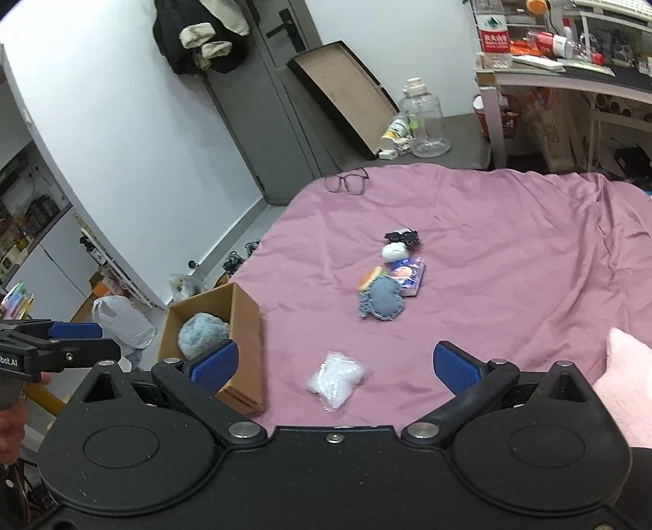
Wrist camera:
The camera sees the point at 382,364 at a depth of 15.1 in.
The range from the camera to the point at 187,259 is 58.3 in.
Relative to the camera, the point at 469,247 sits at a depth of 18.5 in.
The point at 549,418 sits 1.9 in from the camera.
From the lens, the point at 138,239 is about 48.7 in away.
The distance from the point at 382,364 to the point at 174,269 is 54.1 in.
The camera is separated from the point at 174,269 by 56.0 in.
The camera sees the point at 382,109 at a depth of 39.3 in.
